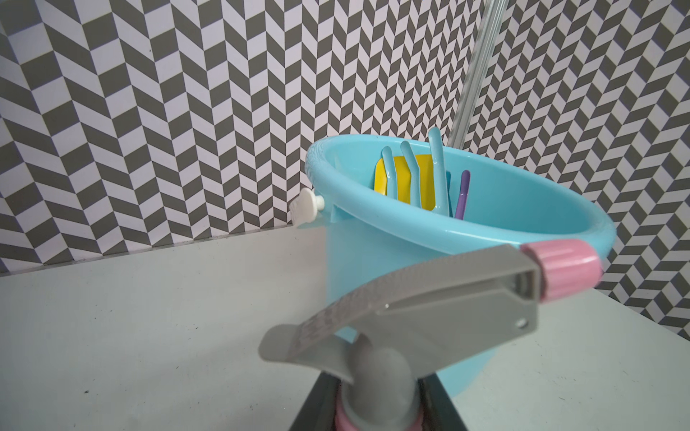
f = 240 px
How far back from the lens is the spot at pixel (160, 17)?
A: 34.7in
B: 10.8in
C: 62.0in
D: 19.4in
B
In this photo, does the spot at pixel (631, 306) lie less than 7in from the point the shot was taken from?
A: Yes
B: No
B
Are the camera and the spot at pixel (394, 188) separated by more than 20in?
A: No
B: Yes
A
